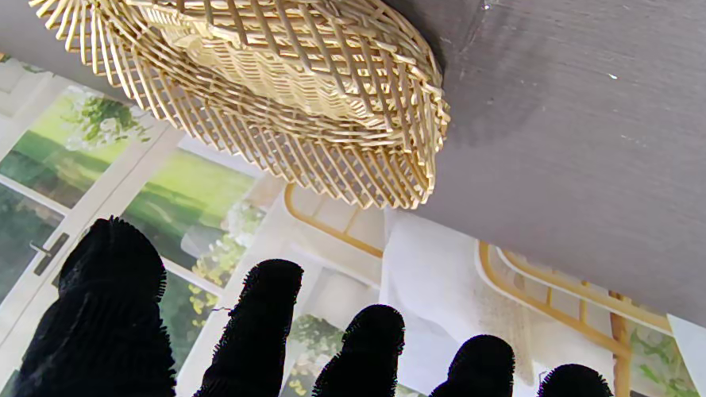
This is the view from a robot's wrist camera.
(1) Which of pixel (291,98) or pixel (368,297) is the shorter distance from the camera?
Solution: Pixel (291,98).
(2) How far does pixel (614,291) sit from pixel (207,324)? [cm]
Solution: 48.5 cm.
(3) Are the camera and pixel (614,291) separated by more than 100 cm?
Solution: No.
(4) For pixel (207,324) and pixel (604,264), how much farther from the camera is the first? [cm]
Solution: 11.0 cm.
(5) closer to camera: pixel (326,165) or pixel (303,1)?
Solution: Pixel (303,1).
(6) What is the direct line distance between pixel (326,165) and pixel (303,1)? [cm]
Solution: 18.6 cm.
